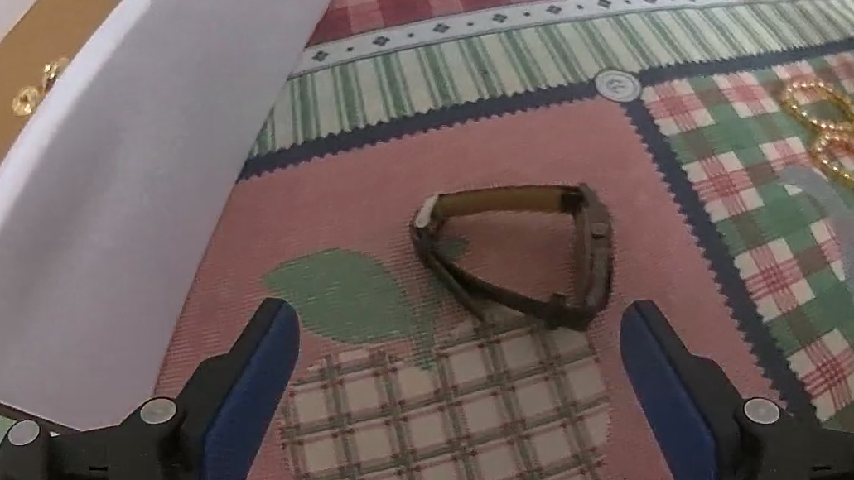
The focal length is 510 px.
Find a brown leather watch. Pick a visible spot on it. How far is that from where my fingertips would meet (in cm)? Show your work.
Where the fingertips would meet: pixel (455, 305), depth: about 13.1 cm
Brown leather watch: pixel (577, 201), depth: about 18.0 cm
Ahead = object depth - fingertip depth = 18.0 - 13.1 = 4.9 cm
Right of the fingertips: about 4.4 cm
Down from the fingertips: about -2.4 cm
Straight-line distance = sqrt(ahead^2 + right^2 + down^2) = sqrt(4.9^2 + 4.4^2 + (-2.4)^2) = 7.0 cm
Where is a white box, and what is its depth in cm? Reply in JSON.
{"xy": [48, 313], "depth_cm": 10.6}
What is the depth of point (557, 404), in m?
0.158
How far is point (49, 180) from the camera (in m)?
0.105
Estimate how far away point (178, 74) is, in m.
0.159
